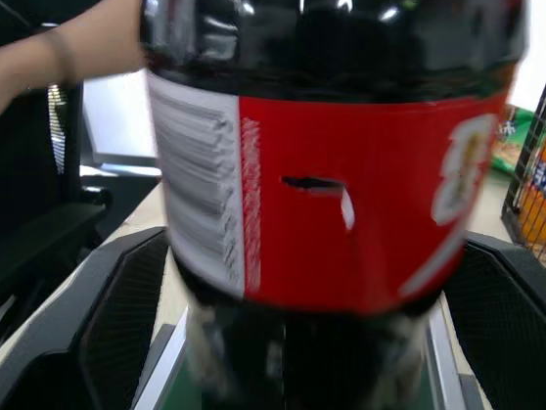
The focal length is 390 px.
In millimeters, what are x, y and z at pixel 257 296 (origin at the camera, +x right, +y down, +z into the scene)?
(-2, 14, 61)

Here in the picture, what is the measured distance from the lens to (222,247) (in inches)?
2.36

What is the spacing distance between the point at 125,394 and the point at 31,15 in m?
0.492

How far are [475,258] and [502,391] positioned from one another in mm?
24

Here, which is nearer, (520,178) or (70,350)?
(70,350)

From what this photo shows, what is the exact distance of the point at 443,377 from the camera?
11.6cm

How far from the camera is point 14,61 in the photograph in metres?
0.360

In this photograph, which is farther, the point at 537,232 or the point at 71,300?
the point at 537,232

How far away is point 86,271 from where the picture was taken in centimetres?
6.8

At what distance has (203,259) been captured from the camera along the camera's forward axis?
0.210 feet

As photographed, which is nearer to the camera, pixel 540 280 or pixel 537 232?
pixel 540 280

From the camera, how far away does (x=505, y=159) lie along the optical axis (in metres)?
0.380

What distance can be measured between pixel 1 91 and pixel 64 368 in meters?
0.403

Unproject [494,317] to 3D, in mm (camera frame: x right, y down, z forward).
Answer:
(41, 21, 72)

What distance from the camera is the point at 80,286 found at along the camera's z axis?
0.211 ft

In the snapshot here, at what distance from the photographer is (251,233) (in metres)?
0.056

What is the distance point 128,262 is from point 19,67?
391mm

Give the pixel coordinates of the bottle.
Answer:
(342, 208)
